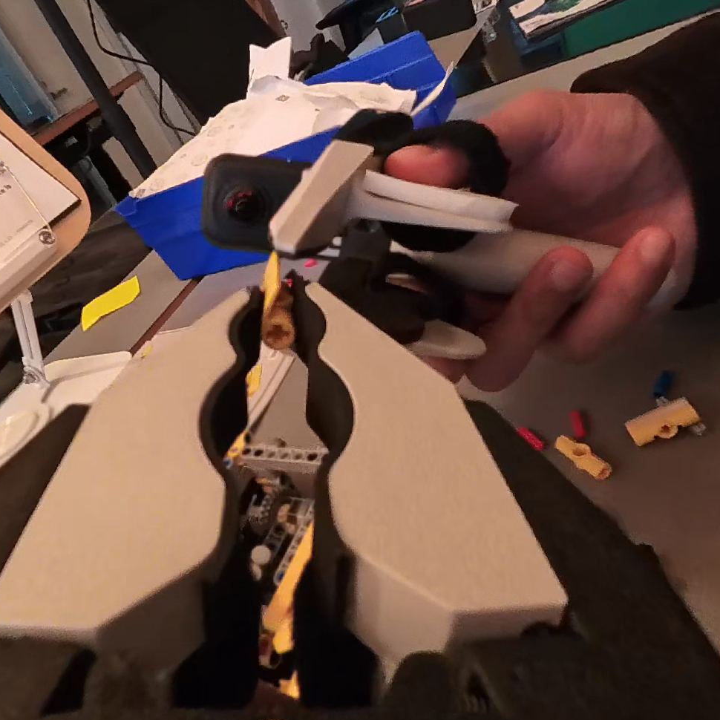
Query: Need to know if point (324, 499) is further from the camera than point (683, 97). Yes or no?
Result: No.
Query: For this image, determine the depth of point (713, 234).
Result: Approx. 0.249 meters.
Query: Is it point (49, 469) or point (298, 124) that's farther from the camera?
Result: Point (298, 124).
